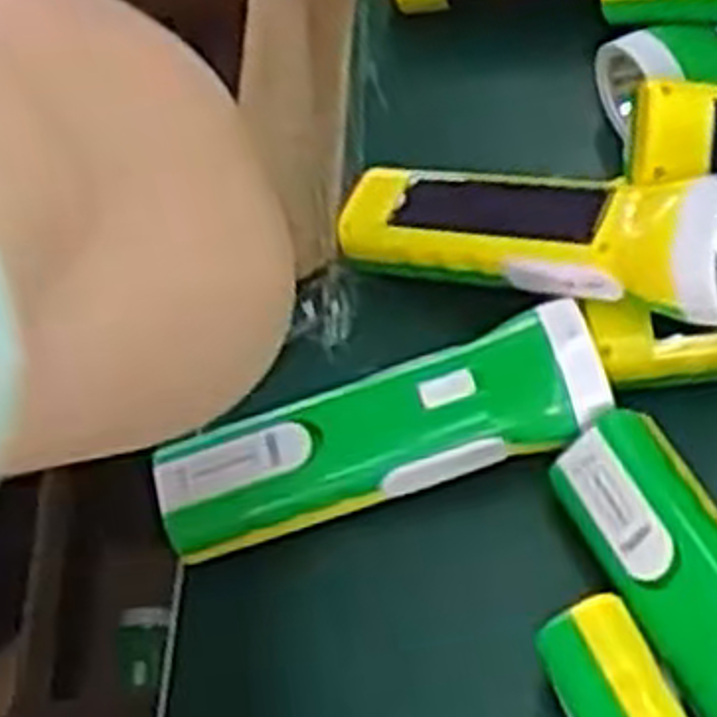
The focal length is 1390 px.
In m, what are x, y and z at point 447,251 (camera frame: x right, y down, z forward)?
(0.035, -0.042, 0.543)

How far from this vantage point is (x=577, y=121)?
2.044ft

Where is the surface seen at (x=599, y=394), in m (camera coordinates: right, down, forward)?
(0.088, 0.013, 0.507)

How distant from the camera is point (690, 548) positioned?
1.530 ft

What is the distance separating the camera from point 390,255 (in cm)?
56.0

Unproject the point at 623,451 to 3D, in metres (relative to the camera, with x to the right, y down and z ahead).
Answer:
(0.093, 0.032, 0.490)

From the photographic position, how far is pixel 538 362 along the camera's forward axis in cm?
50.6

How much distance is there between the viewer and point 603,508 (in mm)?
485

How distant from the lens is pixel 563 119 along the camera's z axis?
0.626 metres

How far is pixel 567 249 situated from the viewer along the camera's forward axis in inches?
20.01

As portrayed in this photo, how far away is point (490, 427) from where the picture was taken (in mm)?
505

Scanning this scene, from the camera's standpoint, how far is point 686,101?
0.499 m

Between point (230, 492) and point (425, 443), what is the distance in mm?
73

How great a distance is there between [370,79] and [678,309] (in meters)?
0.219
